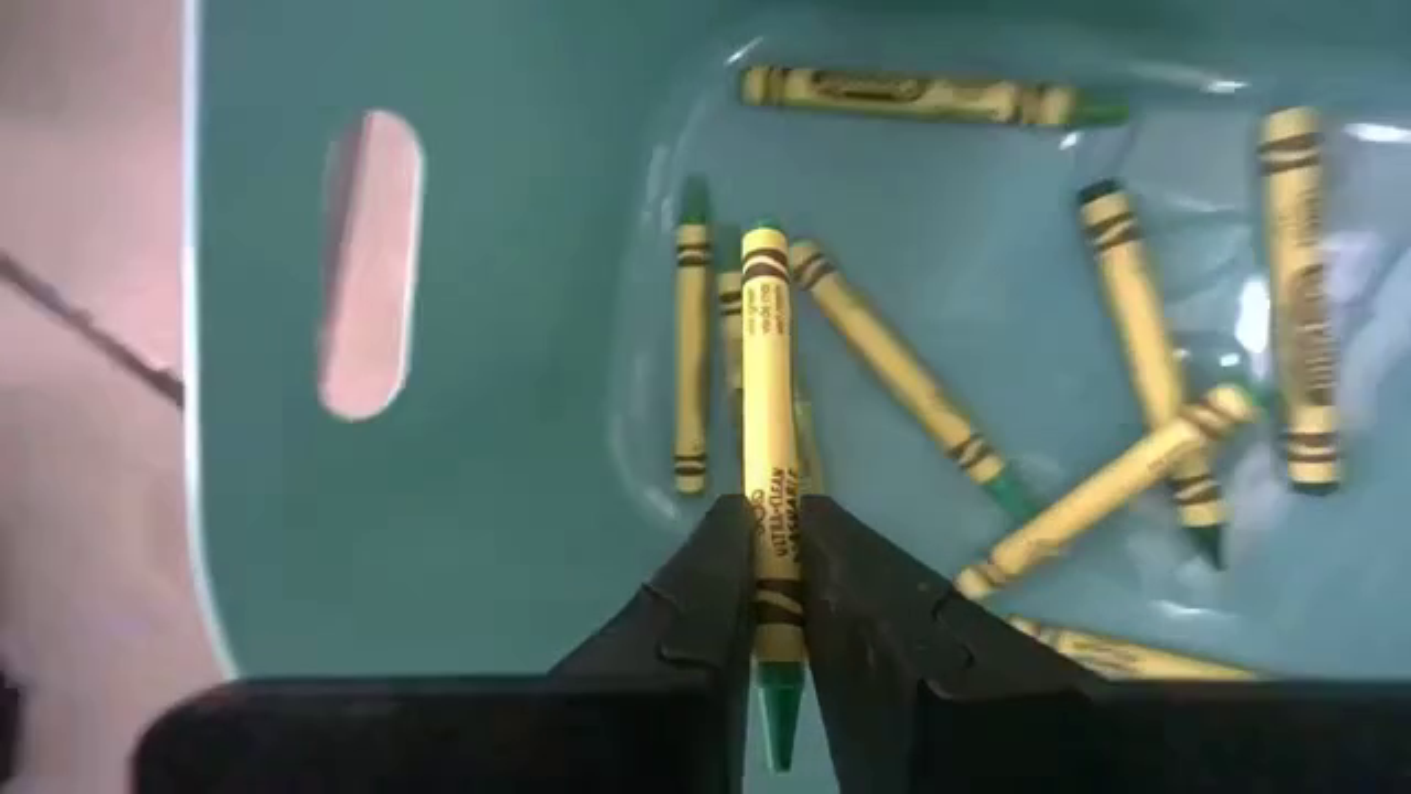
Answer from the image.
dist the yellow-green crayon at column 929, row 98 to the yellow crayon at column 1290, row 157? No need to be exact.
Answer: Roughly 3in
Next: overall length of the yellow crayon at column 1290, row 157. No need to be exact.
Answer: Roughly 3in
